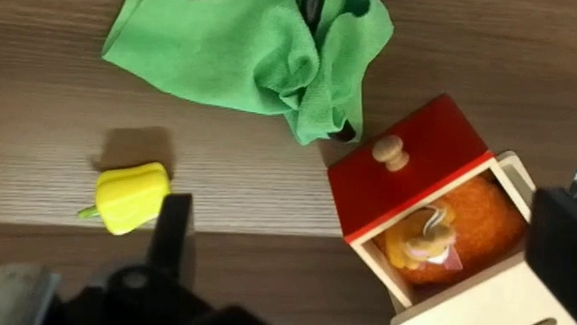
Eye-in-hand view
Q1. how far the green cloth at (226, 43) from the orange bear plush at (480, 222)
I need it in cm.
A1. roughly 23.0 cm

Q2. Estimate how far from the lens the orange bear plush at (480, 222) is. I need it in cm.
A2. roughly 47.2 cm

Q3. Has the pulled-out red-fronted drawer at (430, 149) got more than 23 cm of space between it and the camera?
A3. yep

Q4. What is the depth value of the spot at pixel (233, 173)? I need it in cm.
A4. roughly 51.6 cm

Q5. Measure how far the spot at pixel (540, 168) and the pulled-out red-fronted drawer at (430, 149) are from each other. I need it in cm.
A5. roughly 14.7 cm

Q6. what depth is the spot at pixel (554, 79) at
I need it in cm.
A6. roughly 49.7 cm

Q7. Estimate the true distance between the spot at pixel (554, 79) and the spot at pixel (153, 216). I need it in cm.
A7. roughly 33.5 cm

